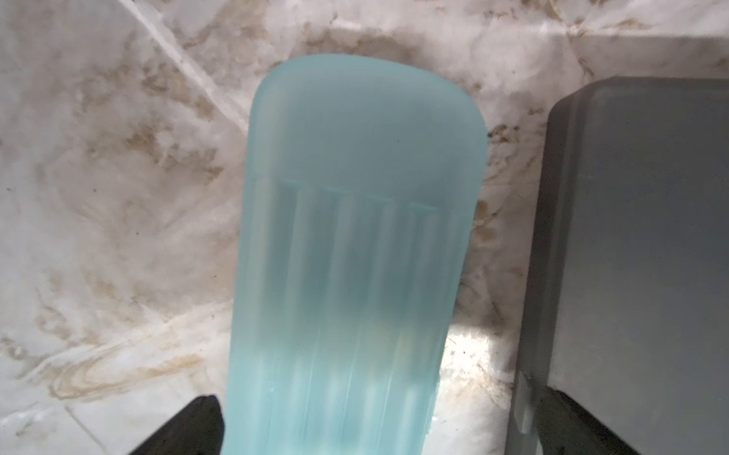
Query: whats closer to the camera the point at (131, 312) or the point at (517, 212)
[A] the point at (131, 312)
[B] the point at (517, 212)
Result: [B]
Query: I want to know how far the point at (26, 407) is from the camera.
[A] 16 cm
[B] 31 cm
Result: [A]
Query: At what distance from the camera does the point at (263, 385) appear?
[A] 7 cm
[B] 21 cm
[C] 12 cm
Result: [C]
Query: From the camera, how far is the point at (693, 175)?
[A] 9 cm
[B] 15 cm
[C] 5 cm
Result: [A]
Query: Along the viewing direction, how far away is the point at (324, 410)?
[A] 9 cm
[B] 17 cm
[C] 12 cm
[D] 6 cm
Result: [C]
